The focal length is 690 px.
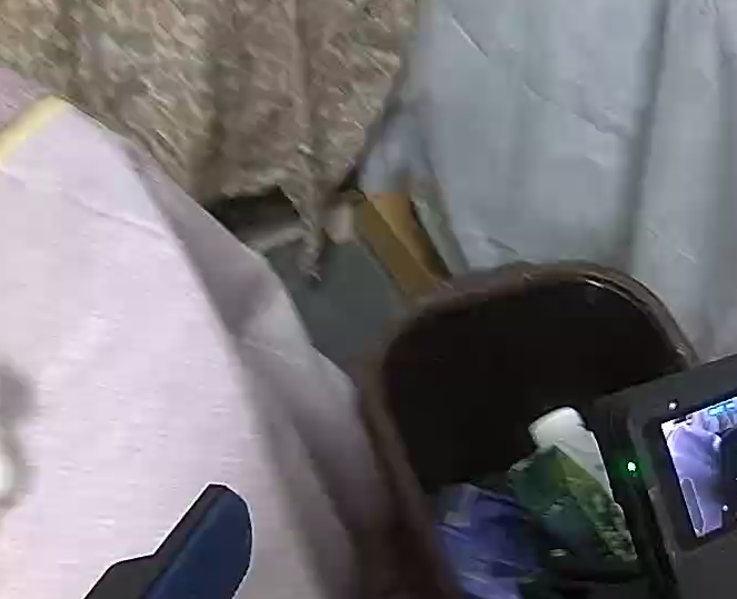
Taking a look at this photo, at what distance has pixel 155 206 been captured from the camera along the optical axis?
0.851 ft

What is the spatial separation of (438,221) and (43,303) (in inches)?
22.12

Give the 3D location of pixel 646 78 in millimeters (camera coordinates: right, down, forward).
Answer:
(196, -162, 445)

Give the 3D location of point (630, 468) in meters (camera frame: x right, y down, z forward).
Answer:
(0.091, 0.060, 0.223)

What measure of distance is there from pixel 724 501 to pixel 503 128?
43.3cm

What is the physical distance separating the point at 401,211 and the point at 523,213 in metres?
0.494

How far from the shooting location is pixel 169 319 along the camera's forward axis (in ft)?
0.736

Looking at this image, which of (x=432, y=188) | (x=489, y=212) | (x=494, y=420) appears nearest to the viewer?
(x=494, y=420)

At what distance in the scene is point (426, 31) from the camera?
2.084ft

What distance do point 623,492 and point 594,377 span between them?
275 millimetres

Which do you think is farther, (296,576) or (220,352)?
(220,352)

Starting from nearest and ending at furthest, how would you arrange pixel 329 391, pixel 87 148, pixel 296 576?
pixel 296 576 < pixel 87 148 < pixel 329 391

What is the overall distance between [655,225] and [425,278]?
0.582m

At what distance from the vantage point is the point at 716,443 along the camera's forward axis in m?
0.220

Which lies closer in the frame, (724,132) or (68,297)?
(68,297)

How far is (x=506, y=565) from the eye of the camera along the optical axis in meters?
0.555

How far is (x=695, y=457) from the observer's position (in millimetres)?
218

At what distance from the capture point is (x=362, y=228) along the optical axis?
3.730 ft

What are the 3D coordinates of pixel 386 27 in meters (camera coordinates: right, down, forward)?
(0.013, -0.358, 0.853)

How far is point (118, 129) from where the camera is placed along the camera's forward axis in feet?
2.503

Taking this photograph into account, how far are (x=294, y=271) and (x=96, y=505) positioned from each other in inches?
36.73

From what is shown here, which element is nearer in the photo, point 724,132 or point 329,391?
point 724,132

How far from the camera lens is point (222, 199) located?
3.107ft
